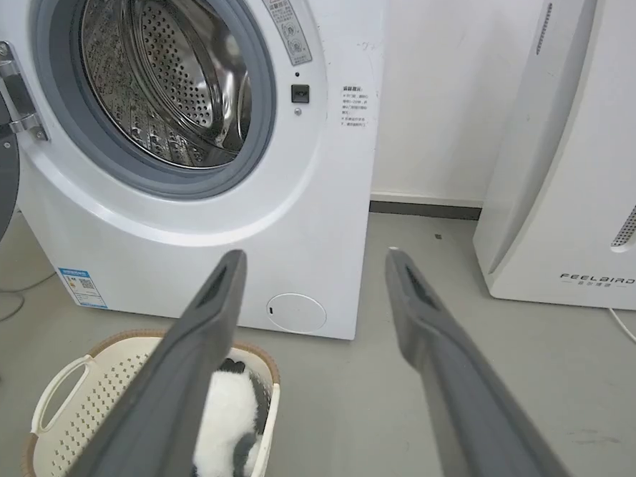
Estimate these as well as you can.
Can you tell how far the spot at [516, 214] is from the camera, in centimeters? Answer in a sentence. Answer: The spot at [516, 214] lies at roughly 70.0 cm from the camera.
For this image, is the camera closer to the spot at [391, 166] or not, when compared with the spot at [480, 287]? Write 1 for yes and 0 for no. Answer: 0
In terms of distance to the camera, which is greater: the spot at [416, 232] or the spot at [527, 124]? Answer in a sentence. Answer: Seen from the camera, of the spot at [416, 232] and the spot at [527, 124] the further one is the spot at [416, 232].
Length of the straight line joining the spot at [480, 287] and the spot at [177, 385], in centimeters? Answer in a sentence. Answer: The distance from the spot at [480, 287] to the spot at [177, 385] is 88.0 cm.
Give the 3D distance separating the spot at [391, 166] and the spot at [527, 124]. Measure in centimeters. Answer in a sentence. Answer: From the spot at [391, 166] to the spot at [527, 124] it is 38.6 cm.
